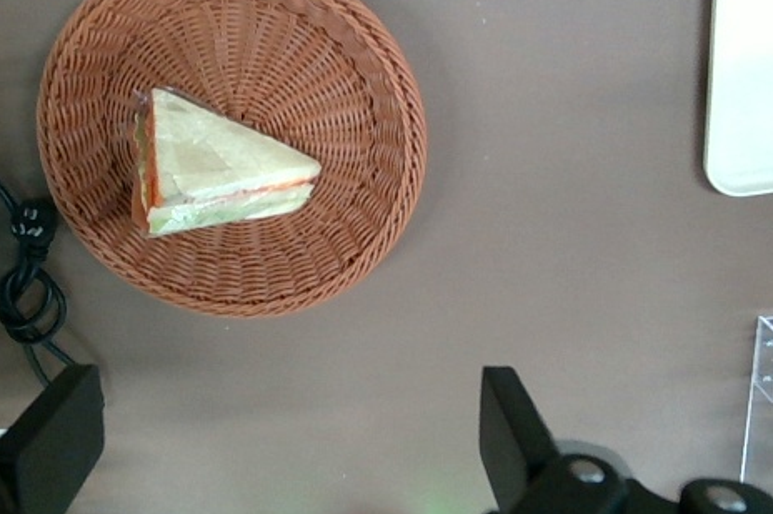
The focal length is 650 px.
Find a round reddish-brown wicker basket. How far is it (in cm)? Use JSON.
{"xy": [357, 44], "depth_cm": 47.3}
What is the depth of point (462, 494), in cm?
67.7
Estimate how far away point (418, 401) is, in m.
0.635
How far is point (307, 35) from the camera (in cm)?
49.5
